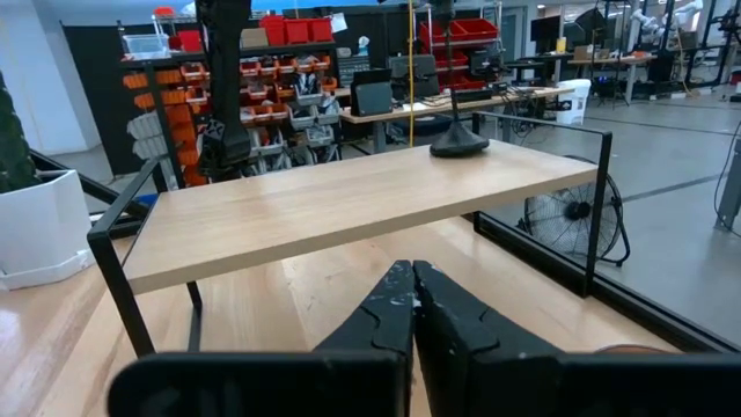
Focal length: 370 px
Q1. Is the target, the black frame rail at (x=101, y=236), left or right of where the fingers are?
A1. left

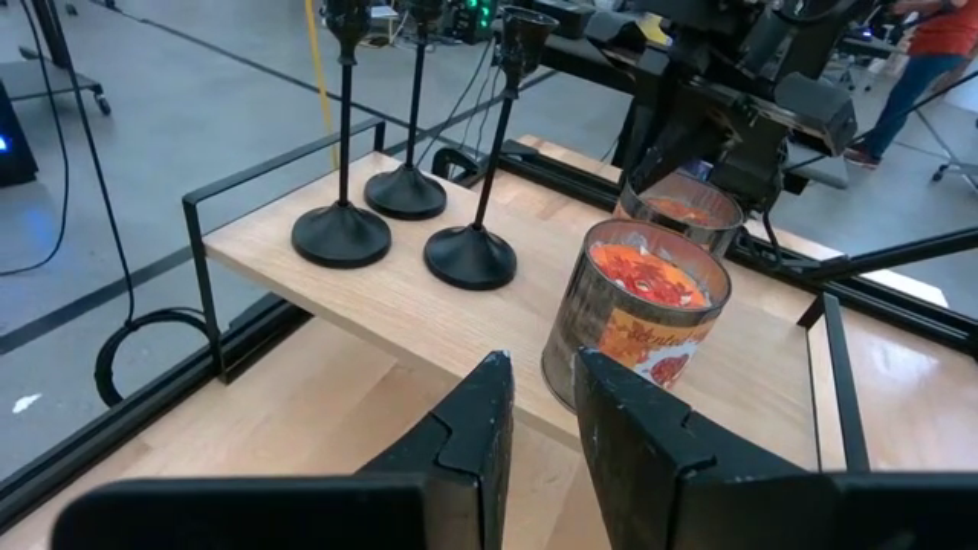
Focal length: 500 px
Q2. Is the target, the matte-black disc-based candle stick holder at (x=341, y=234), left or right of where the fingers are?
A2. left

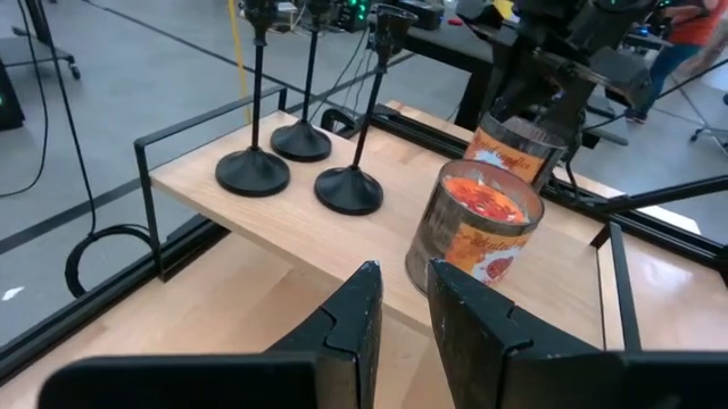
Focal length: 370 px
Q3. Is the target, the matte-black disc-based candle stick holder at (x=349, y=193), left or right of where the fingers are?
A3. left

